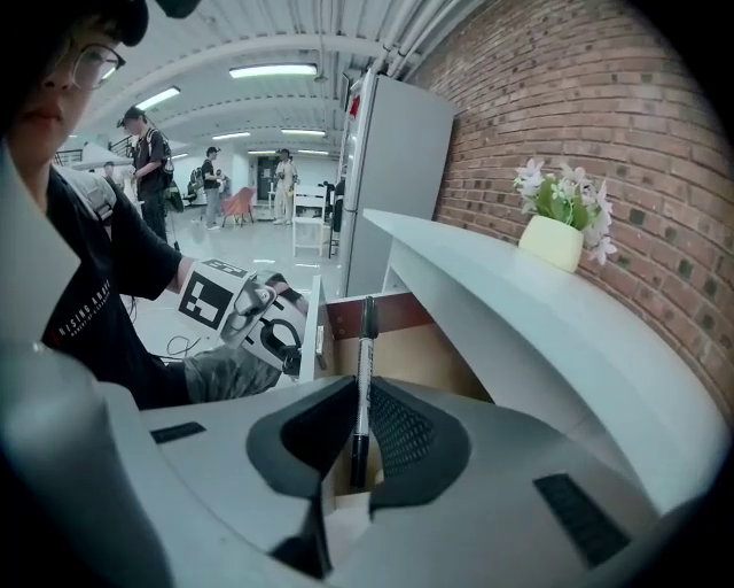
Tell me the distance between the camera and the surface at (282, 250). 226.1 cm
Depth of the surface at (374, 271) from the viewer? 119.3 cm
How far is the marker at (364, 346) from the surface at (462, 194)? 110.9 cm
